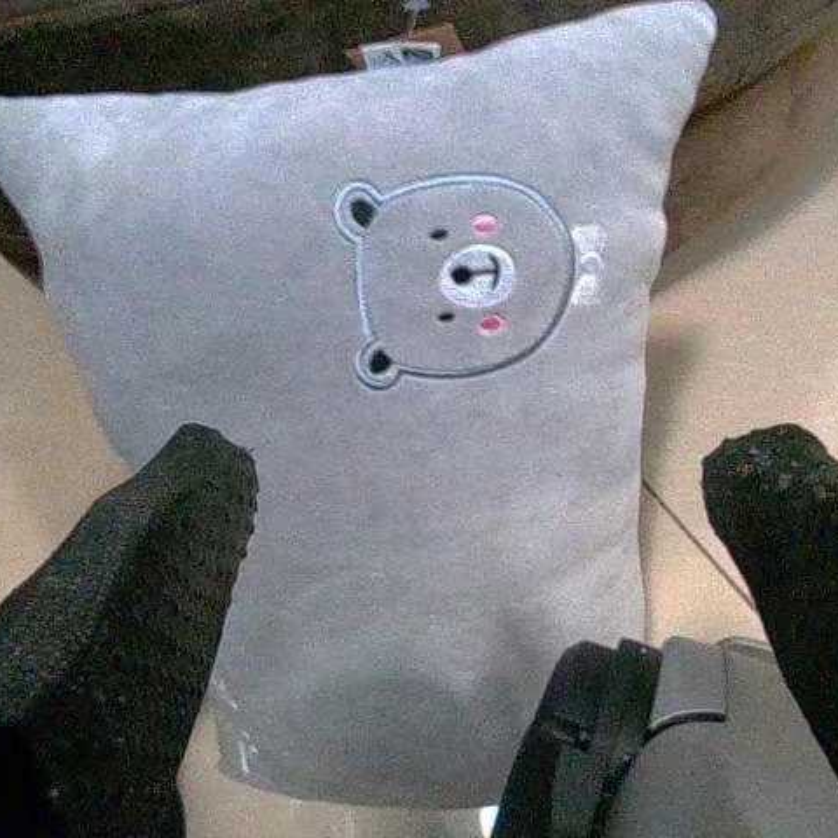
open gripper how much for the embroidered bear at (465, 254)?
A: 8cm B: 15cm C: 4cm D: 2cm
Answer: A
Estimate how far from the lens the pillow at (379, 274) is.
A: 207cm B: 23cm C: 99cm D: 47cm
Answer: B
